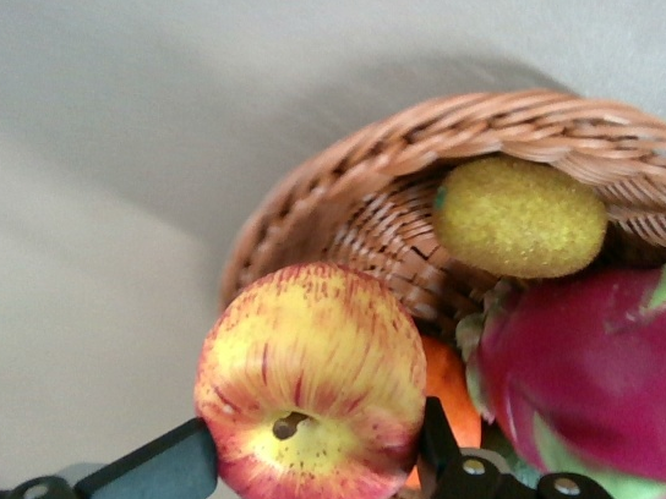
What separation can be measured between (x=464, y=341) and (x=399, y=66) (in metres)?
0.135

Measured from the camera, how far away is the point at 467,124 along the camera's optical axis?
6.46 inches

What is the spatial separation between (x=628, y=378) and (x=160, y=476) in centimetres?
15.5

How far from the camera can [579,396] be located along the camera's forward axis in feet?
0.564

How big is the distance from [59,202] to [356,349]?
0.229 m

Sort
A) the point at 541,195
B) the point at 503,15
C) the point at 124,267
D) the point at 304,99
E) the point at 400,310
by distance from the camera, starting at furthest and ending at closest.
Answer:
1. the point at 124,267
2. the point at 304,99
3. the point at 503,15
4. the point at 541,195
5. the point at 400,310

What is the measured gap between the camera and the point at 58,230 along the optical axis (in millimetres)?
283

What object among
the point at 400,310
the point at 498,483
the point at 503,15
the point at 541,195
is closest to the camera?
the point at 498,483

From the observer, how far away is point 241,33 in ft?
0.722

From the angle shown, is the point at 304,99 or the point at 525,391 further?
the point at 304,99

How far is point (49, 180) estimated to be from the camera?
0.881 feet

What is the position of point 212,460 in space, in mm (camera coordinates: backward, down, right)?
(-135, 61, -34)

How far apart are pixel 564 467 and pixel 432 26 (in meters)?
0.191

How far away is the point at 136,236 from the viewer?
0.911 ft

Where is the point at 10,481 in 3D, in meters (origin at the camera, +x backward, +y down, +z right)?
(-0.402, 0.196, -0.273)

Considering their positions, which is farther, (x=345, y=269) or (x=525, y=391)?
(x=525, y=391)

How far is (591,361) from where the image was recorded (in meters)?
0.172

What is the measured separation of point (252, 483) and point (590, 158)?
0.518ft

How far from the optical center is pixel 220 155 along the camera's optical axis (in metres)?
0.248

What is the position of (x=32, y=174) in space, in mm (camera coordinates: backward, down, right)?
(-268, -42, -168)

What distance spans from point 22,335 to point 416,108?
309 mm

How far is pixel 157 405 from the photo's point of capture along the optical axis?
13.32 inches

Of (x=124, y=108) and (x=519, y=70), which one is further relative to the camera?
(x=124, y=108)
